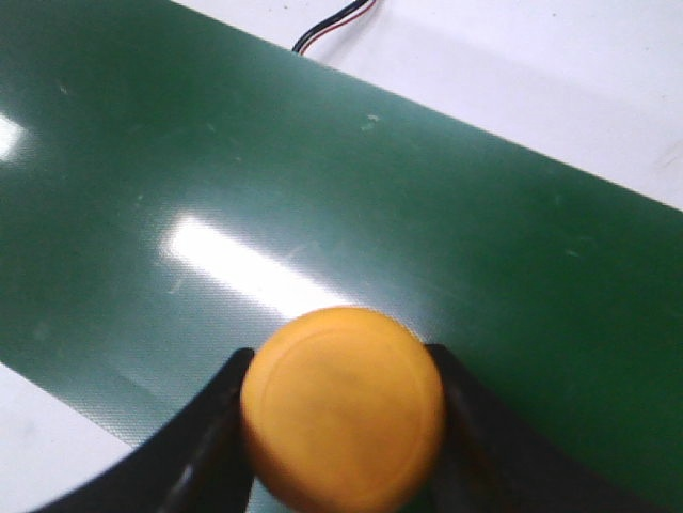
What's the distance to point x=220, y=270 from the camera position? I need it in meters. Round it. 0.18 meters.
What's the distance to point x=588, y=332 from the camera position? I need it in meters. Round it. 0.17 meters.
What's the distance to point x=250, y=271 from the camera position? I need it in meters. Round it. 0.18 meters.
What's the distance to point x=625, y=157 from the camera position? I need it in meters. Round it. 0.25 meters.
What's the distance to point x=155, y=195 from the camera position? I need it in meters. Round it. 0.19 meters.
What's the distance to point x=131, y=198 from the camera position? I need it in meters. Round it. 0.19 meters.
